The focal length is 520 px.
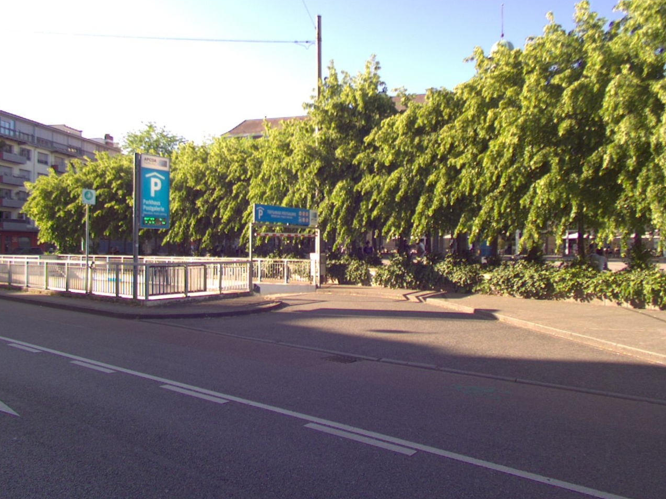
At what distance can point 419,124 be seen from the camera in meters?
16.8

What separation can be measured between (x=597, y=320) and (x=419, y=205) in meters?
6.68

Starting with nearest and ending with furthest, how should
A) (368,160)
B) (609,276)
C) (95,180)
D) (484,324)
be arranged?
(484,324) → (609,276) → (368,160) → (95,180)

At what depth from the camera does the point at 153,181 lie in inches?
549

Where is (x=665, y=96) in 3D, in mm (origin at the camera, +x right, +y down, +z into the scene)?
(6465, -2943, 11075)

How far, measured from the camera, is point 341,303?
50.8 feet

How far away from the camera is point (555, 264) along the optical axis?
49.6 feet

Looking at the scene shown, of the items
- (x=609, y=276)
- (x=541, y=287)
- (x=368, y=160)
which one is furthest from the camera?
(x=368, y=160)

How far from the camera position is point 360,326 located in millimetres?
10895

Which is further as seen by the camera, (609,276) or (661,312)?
(609,276)

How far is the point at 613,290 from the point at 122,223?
87.5 ft

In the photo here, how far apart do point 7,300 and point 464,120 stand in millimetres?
14852

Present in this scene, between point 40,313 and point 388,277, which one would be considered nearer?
point 40,313

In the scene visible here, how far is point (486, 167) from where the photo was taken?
15.6 meters

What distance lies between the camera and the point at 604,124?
13.6 metres

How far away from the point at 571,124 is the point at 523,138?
111cm

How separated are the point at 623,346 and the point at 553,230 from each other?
634 centimetres

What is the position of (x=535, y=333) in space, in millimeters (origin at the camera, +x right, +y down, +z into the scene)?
(3690, 1507, 10187)

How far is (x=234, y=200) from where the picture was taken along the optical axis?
85.9 feet

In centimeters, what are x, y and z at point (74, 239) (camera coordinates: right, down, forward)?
(-1671, -62, 3196)

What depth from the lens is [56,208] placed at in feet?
109

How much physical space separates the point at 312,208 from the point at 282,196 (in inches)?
107

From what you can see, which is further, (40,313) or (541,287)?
(541,287)
